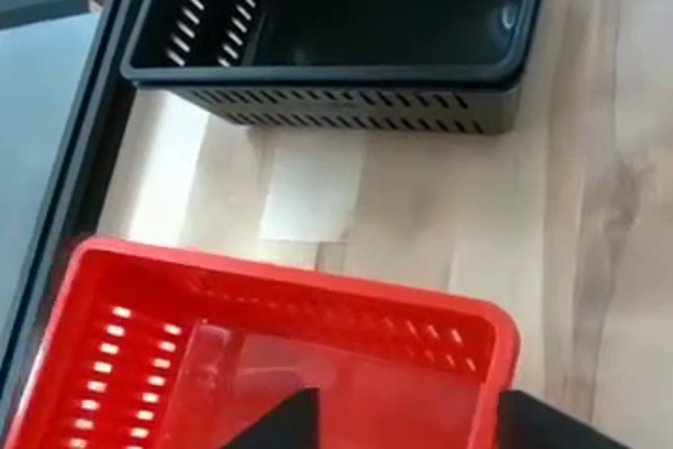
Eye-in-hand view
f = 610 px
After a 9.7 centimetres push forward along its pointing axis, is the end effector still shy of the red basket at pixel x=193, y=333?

Yes.

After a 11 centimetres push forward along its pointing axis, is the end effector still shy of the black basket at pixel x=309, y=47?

Yes.

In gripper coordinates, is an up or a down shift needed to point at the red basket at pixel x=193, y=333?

Down.

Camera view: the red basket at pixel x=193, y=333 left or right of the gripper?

left

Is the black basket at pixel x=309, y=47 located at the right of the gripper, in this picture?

No.

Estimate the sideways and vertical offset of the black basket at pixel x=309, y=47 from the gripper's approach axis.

3.2 centimetres left / 7.3 centimetres up.

